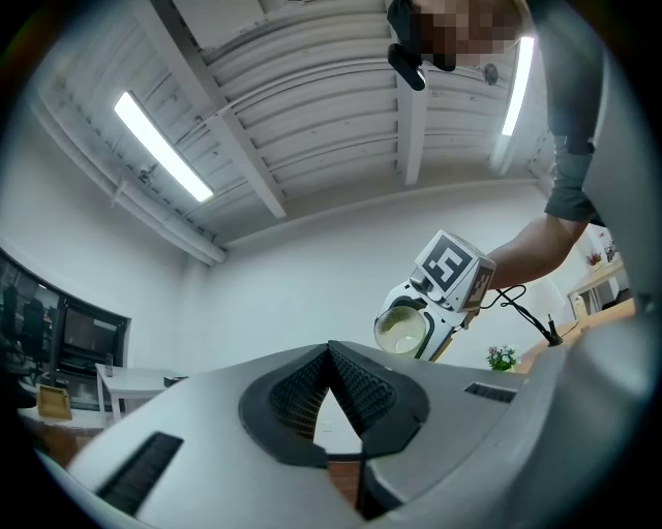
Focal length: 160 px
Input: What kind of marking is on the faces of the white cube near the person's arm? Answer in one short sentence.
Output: The cube has black-and-white square fiducial markers on its faces.
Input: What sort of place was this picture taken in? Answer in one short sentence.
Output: It was taken indoors in a white-walled room with exposed ceiling beams and bright strip lights.
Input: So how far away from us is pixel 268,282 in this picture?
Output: 1.71 metres
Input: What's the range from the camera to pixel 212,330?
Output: 1.63 metres
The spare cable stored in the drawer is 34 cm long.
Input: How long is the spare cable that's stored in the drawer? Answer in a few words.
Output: 34 cm
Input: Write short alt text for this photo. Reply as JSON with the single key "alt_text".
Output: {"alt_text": "Fisheye view past a gripper's dark jaws toward a person's arm and a handheld device in a white-walled room"}
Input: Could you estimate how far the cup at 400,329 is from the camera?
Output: 0.25 metres
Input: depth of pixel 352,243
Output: 1.63 metres
